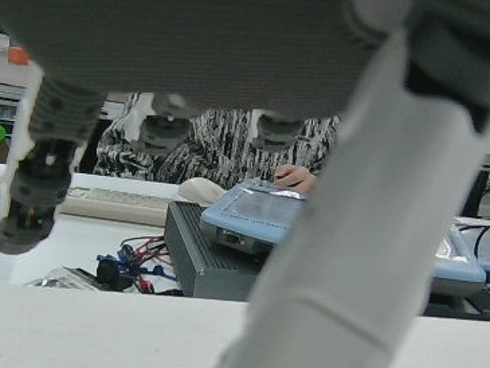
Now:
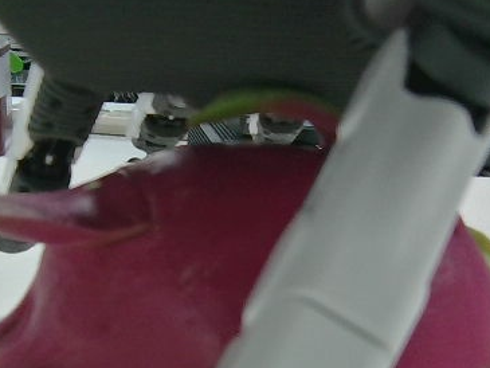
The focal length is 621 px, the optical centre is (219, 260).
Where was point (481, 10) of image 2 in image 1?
on the gripper
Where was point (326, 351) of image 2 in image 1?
moved
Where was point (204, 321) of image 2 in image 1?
out of view
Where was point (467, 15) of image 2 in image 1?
on the gripper
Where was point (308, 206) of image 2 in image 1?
on the gripper
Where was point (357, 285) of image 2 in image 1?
moved
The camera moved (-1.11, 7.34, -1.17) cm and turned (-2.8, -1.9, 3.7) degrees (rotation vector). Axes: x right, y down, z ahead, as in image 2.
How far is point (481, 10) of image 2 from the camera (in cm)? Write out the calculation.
Match in image 1: it moves with the camera, so can't triangulate
Depth ≈ 6.4 cm
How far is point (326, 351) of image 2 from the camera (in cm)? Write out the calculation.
Match in image 1: it moved, so can't triangulate
Depth ≈ 6.5 cm
